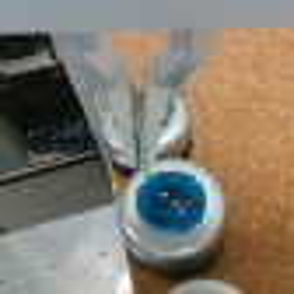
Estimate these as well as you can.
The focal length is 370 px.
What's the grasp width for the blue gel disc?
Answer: 38 mm.
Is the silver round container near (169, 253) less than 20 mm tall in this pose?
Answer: No.
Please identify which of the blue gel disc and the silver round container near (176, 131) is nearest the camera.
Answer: The blue gel disc.
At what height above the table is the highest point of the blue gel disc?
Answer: 48 mm.
